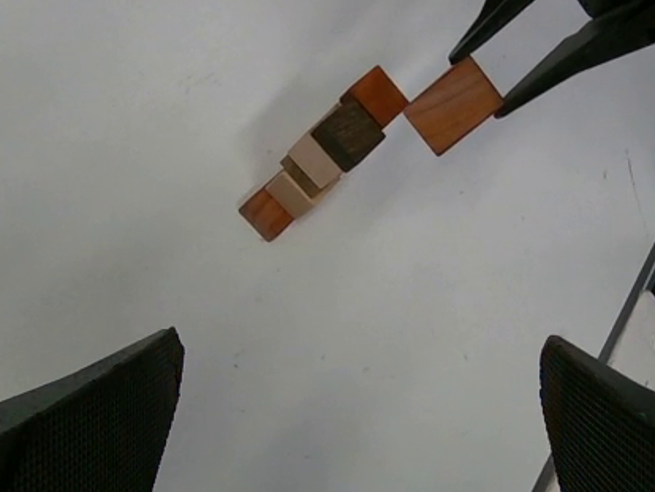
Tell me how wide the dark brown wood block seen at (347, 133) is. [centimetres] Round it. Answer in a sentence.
It measures about 3 centimeters.
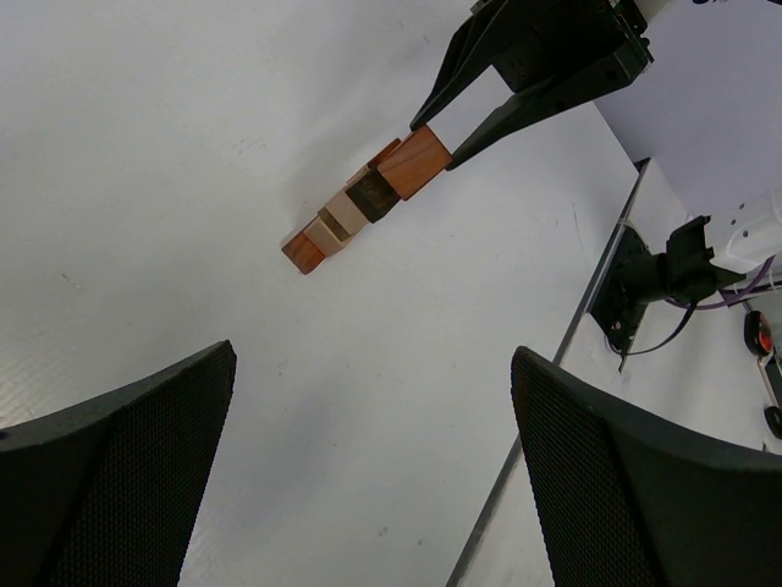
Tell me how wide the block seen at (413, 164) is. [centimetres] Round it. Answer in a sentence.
It measures about 4 centimeters.
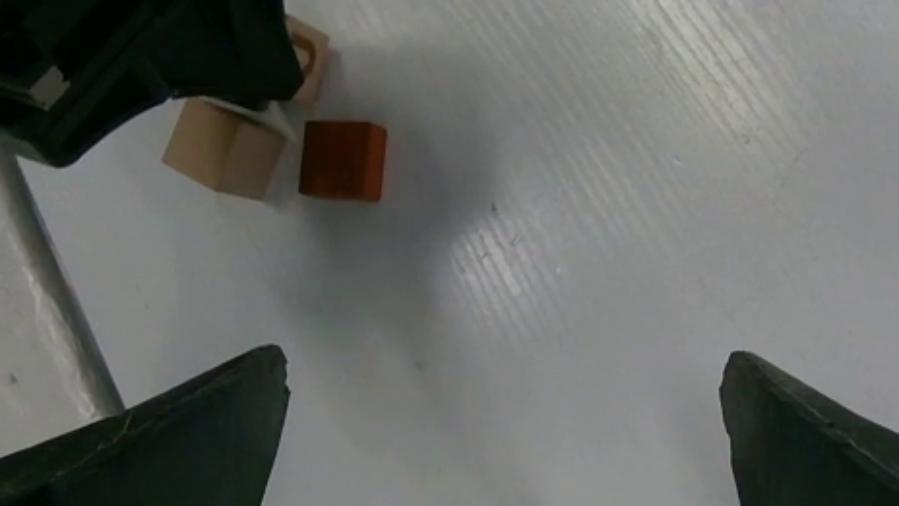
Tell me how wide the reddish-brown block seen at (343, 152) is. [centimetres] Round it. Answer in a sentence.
It measures about 3 centimeters.
